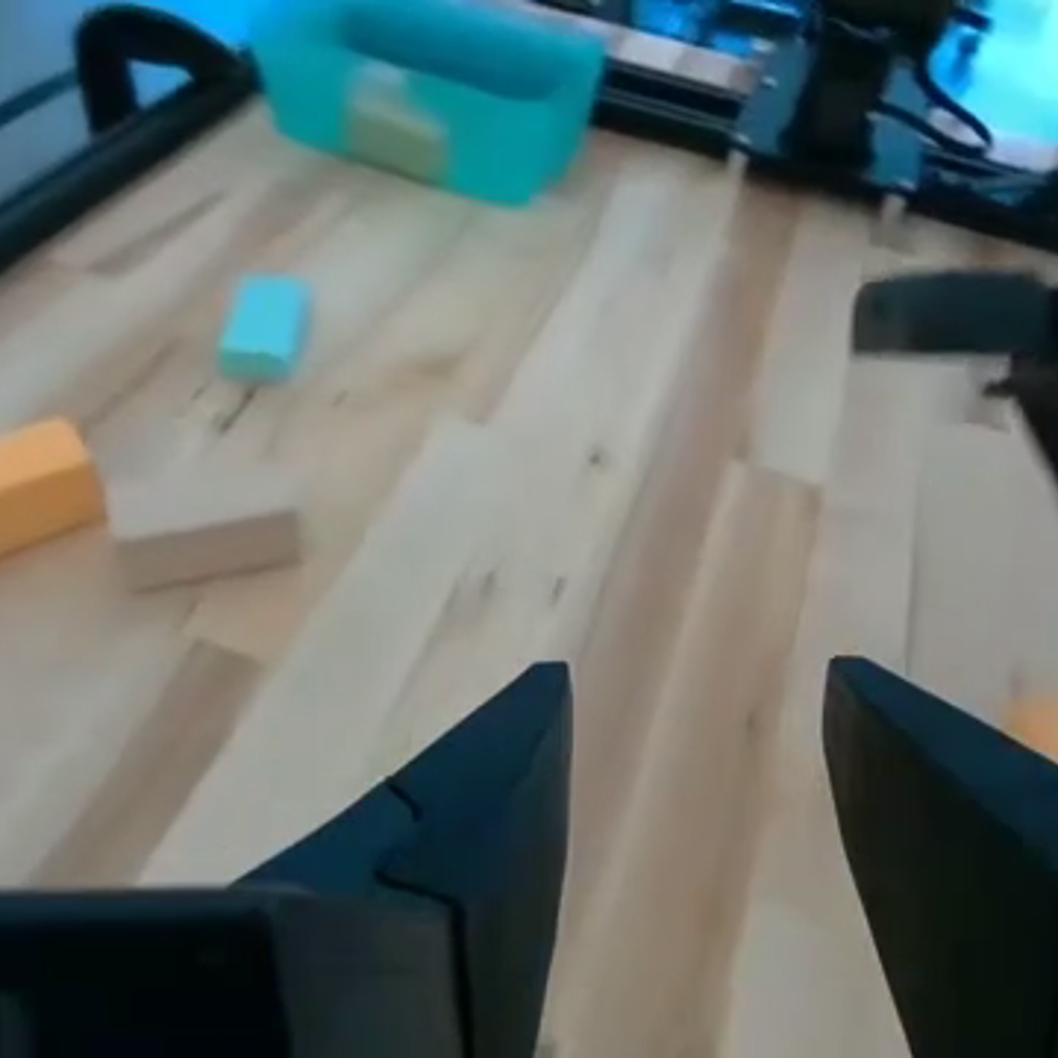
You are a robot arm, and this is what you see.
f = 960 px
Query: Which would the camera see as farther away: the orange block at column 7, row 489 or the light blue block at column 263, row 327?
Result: The light blue block.
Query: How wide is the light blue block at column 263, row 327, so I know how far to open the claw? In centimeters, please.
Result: About 3.4 cm.
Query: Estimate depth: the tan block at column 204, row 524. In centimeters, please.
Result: About 33.6 cm.
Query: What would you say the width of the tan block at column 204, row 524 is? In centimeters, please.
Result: About 3.9 cm.
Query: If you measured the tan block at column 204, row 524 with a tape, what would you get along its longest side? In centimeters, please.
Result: About 6.1 cm.
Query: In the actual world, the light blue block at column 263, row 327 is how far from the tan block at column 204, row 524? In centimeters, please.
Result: About 13.5 cm.
